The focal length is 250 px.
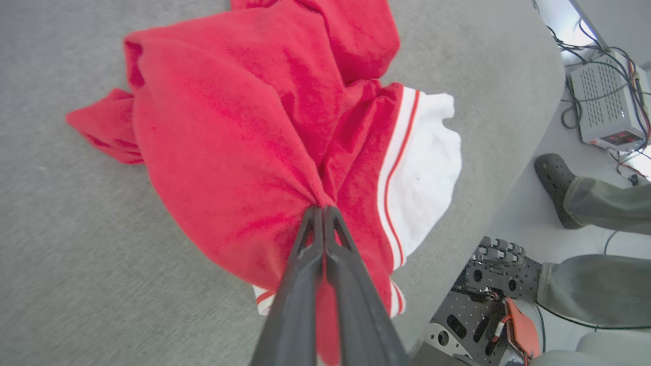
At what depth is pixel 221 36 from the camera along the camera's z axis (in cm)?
12.0

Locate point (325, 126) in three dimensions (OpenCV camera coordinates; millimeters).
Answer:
(1, -27, 141)

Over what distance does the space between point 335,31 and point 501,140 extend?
0.883 feet

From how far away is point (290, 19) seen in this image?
132 millimetres

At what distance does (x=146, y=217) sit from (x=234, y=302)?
7.9 centimetres

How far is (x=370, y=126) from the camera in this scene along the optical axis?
0.628ft

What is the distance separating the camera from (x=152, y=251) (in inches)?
6.08

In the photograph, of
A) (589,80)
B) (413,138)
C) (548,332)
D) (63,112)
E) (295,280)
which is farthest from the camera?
(589,80)

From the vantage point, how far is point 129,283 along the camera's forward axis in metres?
0.148

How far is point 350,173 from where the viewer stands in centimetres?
18.8

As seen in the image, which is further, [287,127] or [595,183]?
[595,183]

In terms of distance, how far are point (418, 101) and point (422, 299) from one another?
18.3 centimetres

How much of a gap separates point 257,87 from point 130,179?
0.364ft

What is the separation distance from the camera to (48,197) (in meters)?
0.142

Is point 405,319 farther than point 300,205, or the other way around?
point 405,319

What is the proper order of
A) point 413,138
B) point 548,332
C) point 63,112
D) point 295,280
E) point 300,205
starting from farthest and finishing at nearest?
point 548,332
point 413,138
point 63,112
point 300,205
point 295,280

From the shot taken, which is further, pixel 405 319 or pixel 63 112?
pixel 405 319

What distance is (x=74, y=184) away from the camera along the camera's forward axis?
14.7cm

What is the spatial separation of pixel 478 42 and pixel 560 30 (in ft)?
3.997

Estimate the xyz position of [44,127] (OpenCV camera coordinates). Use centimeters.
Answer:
(-17.3, -2.9, 14.7)

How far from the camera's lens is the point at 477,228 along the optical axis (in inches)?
10.98

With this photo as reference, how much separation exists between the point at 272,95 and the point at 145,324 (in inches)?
6.21

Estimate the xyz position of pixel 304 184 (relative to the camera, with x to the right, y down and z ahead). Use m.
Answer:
(-0.008, 0.004, 0.110)
